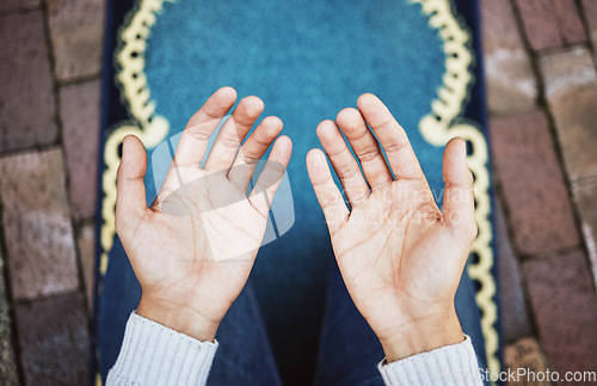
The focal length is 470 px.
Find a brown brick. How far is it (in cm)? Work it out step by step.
Pixel: (533, 184)
Edges: (514, 116), (551, 250)
Span in pixels = sqrt((551 - 514)^2 + (250 - 116)^2) = 139 px
Real span: about 19.5 cm
Depth = focal length * real span / span in pixels = 470 * 19.5 / 139 = 65.9 cm
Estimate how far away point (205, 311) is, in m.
0.414
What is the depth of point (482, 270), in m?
0.611
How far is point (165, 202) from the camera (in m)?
0.425
